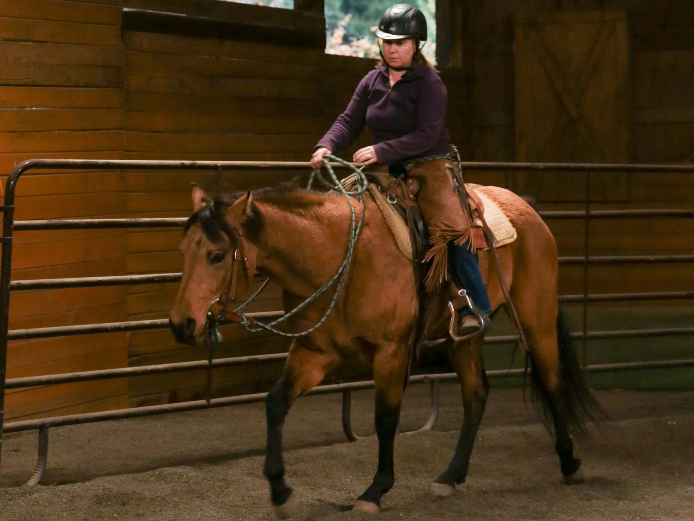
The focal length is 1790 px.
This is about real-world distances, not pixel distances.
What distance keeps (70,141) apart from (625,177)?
19.1ft

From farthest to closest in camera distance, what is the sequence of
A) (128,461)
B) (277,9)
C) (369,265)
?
(277,9)
(128,461)
(369,265)

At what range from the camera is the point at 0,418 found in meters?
7.59

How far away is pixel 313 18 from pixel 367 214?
6170 millimetres

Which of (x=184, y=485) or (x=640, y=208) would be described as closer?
(x=184, y=485)

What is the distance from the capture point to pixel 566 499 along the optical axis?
25.4 feet

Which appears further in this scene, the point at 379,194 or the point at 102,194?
the point at 102,194

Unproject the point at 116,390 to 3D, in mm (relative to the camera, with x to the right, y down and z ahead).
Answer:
(-1433, 811, 11101)

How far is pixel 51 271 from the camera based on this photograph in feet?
33.9

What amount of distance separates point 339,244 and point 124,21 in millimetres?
4437

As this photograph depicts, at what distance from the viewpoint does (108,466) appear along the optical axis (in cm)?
900

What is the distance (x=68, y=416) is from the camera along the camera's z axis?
7992 millimetres

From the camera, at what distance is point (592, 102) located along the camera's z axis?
15.1 m

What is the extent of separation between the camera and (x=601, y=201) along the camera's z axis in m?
15.0

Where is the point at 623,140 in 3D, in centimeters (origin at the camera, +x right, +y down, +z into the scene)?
(234, -102, 1514)

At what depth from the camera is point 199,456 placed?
30.4 ft

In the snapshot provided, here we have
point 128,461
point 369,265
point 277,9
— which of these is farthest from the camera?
point 277,9

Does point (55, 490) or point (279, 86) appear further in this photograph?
point (279, 86)

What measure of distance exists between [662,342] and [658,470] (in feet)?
15.5

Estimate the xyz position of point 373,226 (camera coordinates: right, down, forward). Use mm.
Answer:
(106, -138, 7173)

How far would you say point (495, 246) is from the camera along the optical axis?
8.03 meters

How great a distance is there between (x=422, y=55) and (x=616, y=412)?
502cm

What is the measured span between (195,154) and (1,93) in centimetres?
234
